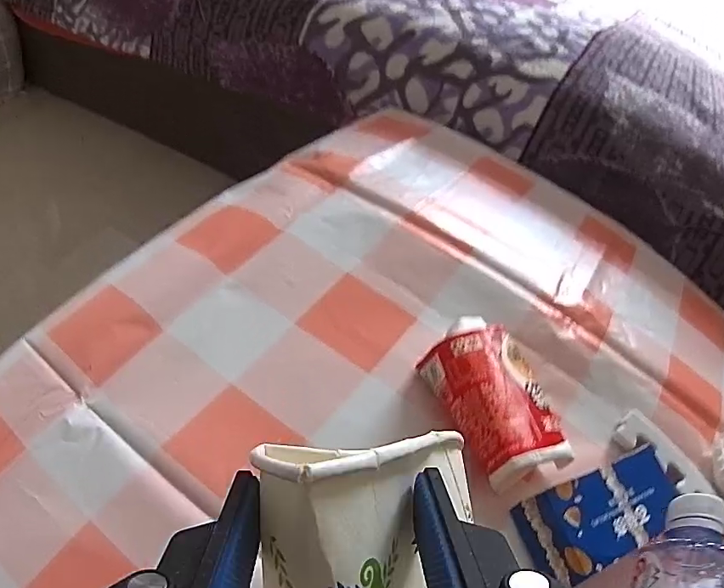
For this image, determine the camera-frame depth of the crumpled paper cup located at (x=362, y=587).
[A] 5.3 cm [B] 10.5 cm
B
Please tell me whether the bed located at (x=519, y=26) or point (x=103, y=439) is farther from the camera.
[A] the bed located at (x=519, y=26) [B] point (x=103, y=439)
A
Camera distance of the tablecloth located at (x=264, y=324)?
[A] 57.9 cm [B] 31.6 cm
B
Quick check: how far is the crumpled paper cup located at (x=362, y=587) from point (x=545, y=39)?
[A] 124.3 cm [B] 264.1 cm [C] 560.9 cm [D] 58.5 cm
D
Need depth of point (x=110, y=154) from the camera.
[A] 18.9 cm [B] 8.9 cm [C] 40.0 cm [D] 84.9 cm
D
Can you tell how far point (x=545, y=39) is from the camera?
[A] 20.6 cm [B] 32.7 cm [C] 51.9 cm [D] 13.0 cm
C
